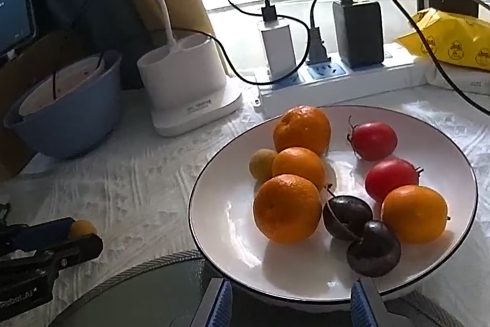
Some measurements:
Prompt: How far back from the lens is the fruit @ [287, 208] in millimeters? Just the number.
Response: 181

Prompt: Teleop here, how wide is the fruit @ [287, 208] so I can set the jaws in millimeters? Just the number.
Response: 38

